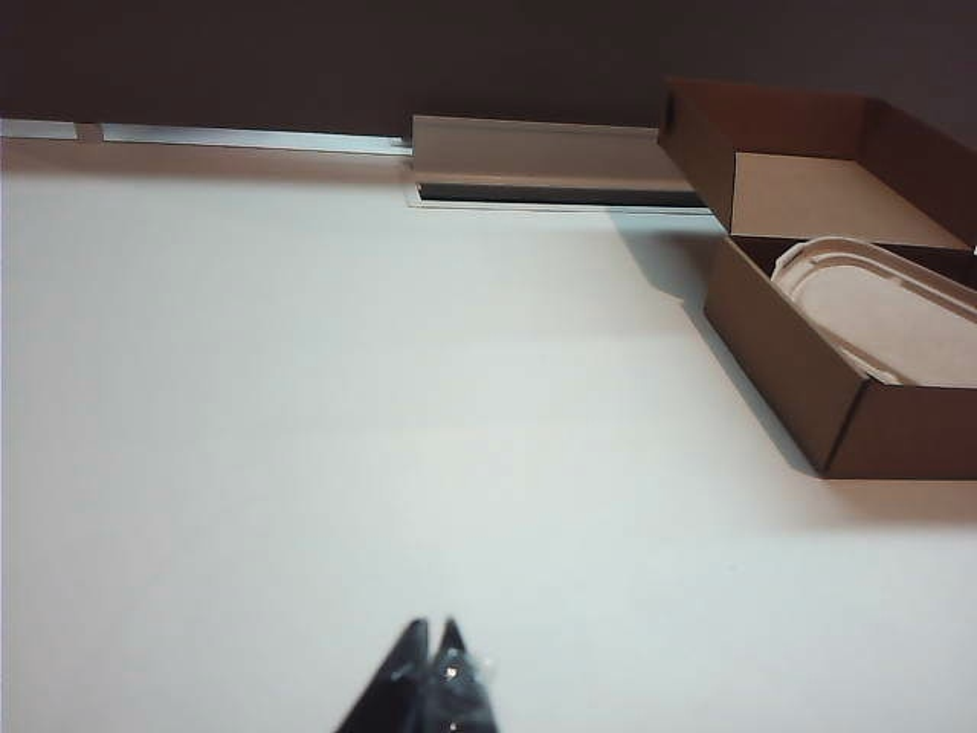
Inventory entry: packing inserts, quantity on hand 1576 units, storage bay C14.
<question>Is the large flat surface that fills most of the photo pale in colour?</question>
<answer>Yes, the large flat surface is pale in colour.</answer>
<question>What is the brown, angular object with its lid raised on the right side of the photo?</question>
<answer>It is an open cardboard box.</answer>
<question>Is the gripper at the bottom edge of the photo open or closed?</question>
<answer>The gripper appears to be closed, or very nearly so.</answer>
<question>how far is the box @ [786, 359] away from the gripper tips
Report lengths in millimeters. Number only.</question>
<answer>369</answer>
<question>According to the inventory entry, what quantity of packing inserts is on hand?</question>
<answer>The quantity of packing inserts on hand is 1576 units.</answer>
